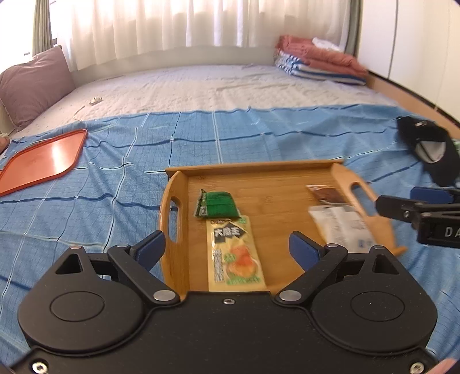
**Question:** If this photo were rotated a quarter turn clockwise, would the yellow packet @ (234,255) end up below or above the brown snack bar?
**Answer:** above

**Question:** Filling the blank in 'the yellow packet @ (234,255) is to the ___ of the brown snack bar', which word makes it false, left or right?
**Answer:** right

**Question:** Poking the white packet @ (342,227) so it moves toward the image's vertical centre line: left or right side?
**Answer:** right

**Question:** Between the green packet @ (218,204) and the white packet @ (342,227), which would max() with key set to pixel x return, the white packet @ (342,227) or the green packet @ (218,204)?
**Answer:** the white packet

**Question:** If the photo is revealed on screen with an upward wipe, which of the brown snack bar or the yellow packet @ (234,255) shows up first?
**Answer:** the yellow packet

